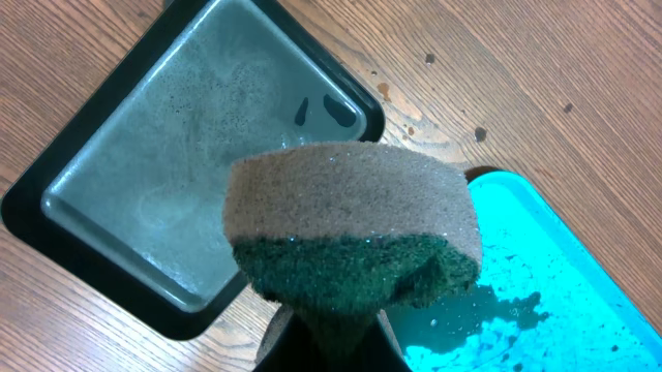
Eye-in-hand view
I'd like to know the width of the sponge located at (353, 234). roughly 5.3 cm
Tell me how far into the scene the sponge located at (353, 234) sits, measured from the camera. roughly 6.3 cm
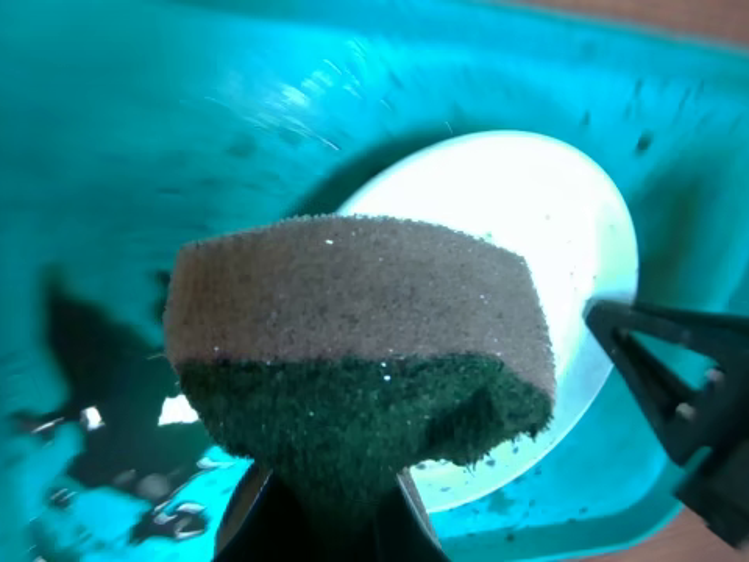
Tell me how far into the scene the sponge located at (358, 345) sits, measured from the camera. roughly 6.1 cm
